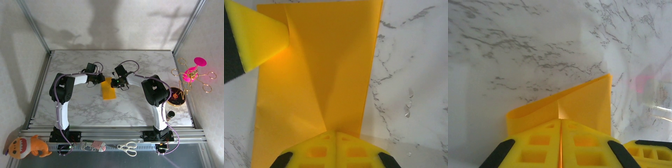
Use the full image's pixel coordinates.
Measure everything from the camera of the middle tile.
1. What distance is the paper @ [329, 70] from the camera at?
8.0 centimetres
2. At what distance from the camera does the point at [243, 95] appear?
12.0 centimetres
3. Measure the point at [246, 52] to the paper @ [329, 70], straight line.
4.2 centimetres
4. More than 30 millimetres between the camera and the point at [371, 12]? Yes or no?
yes
